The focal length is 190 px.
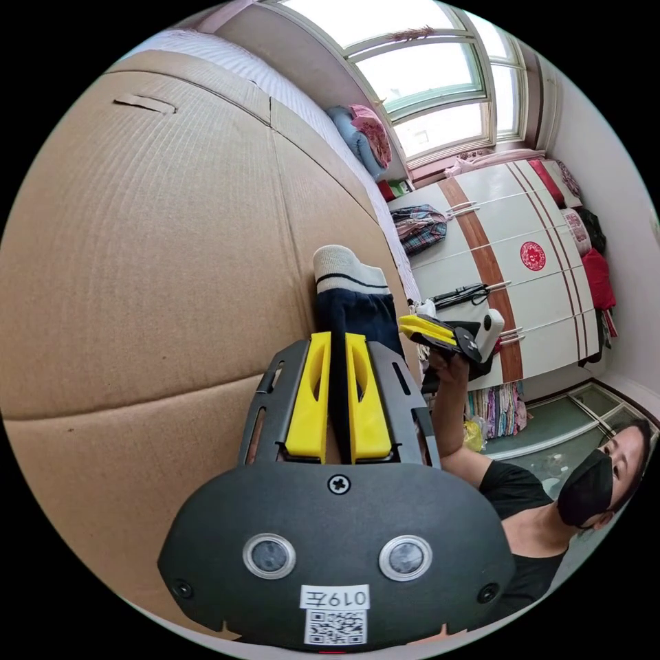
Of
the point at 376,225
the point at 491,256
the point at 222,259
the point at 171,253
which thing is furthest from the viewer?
the point at 491,256

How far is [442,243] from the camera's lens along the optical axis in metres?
2.570

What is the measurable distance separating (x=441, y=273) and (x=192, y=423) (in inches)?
127.96

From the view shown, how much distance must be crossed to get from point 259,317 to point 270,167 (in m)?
0.358

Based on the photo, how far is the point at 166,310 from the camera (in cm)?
14.5

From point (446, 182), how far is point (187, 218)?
3938mm

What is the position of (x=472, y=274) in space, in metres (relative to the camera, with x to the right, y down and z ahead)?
(2.105, -0.898, 2.381)

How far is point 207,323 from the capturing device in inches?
7.15

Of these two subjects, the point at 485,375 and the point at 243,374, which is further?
the point at 485,375

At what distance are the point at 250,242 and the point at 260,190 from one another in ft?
0.443

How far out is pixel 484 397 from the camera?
7.542ft

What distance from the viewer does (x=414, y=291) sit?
5.489 ft

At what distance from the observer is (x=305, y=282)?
33.6 centimetres

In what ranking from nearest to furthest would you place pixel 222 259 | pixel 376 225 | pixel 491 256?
pixel 222 259
pixel 376 225
pixel 491 256

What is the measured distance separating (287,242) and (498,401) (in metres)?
3.363

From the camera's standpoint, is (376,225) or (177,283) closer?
(177,283)

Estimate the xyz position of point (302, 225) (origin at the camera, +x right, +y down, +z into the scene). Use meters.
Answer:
(-0.063, -0.230, 0.371)

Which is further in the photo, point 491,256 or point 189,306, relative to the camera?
point 491,256

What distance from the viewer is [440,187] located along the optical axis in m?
2.433

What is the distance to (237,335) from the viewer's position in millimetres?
209

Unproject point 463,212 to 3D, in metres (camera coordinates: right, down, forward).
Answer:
(2.094, -1.941, 2.301)

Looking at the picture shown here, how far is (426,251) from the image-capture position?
2.720 metres

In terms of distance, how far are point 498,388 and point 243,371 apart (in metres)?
3.328
